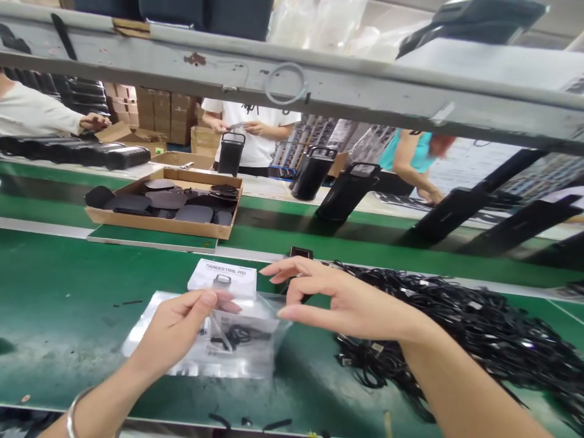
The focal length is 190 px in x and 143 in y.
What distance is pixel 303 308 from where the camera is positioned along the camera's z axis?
0.579 ft

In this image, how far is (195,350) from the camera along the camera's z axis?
243mm

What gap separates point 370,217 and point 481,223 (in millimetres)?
662

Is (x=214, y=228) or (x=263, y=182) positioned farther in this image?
(x=263, y=182)

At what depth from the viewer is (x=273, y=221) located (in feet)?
3.23

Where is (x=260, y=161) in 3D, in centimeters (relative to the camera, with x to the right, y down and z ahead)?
(-16.8, -40.8, 101.1)

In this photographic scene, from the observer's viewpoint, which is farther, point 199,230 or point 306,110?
point 306,110

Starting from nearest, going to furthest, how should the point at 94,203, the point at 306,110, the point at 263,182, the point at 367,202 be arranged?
1. the point at 94,203
2. the point at 306,110
3. the point at 263,182
4. the point at 367,202

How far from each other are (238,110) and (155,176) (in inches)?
22.52

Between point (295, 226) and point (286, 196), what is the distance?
0.20 meters

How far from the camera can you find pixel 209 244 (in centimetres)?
42.4

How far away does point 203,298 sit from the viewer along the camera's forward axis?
181 millimetres

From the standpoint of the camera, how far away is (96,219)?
0.35 metres

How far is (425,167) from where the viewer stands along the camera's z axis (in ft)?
4.21

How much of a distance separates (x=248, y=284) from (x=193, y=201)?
1.058 ft

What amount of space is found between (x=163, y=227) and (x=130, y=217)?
81 mm

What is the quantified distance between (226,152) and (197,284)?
2.464ft

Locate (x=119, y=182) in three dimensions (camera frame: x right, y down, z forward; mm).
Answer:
(-713, -207, 642)

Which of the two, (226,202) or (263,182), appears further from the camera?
(263,182)

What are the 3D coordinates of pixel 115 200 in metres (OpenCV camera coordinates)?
(-0.446, -0.062, 0.389)

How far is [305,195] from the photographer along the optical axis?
894 mm

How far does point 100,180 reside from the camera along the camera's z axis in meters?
0.61

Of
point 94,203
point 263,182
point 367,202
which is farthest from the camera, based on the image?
point 367,202
